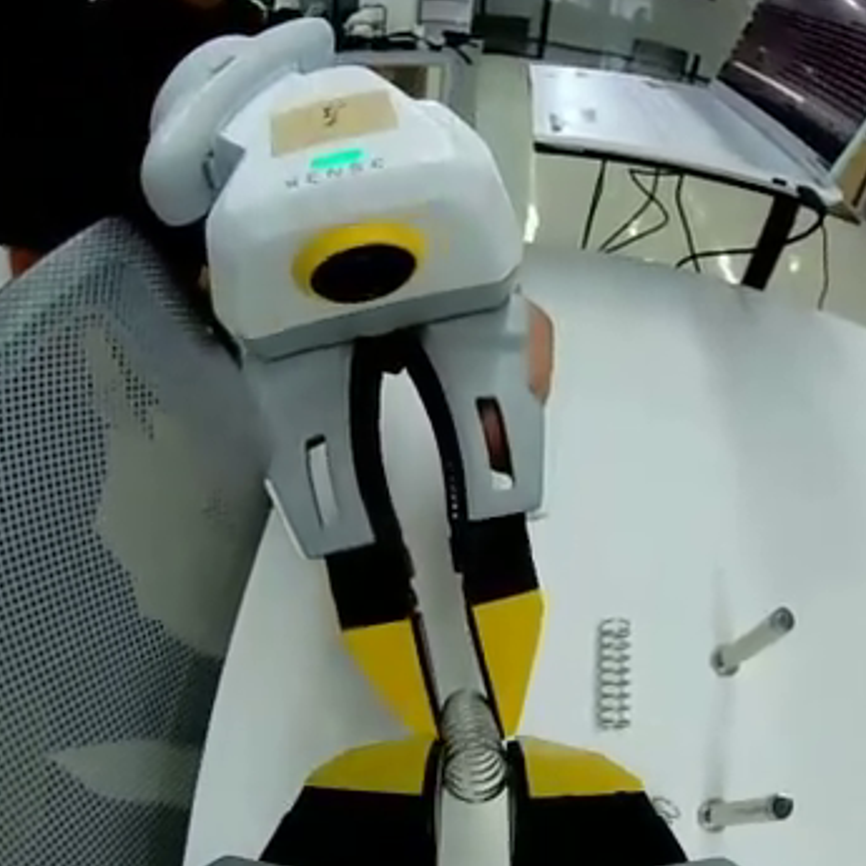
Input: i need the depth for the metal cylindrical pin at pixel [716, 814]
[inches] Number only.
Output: 7.5
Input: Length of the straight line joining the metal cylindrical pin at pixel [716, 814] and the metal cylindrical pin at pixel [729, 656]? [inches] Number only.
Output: 3.1
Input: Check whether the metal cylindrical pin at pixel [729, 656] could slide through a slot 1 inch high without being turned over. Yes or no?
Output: No.
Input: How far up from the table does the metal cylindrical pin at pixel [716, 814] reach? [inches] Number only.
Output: 2.3
